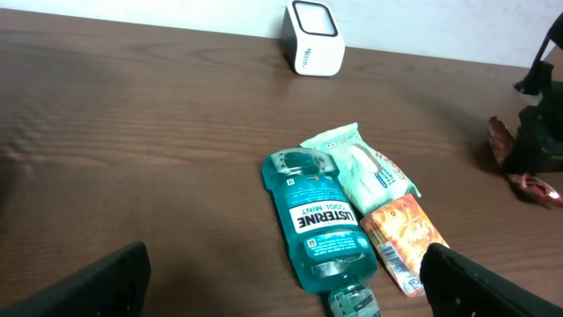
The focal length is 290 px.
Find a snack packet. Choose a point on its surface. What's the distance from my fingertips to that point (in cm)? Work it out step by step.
Where the fingertips would meet: at (280, 260), depth ≈ 9.5 cm
Snack packet: at (401, 232), depth ≈ 23.7 cm
Ahead = object depth - fingertip depth = 23.7 - 9.5 = 14.2 cm
Right of the fingertips ≈ 9.9 cm
Down from the fingertips ≈ 2.7 cm
Straight-line distance = √(ahead² + right² + down²) = √(14.2² + 9.9² + 2.7²) = 17.5 cm
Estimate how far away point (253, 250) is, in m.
0.241
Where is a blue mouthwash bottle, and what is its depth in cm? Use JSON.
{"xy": [331, 251], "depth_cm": 21.2}
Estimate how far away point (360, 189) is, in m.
0.285
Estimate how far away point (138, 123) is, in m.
0.320
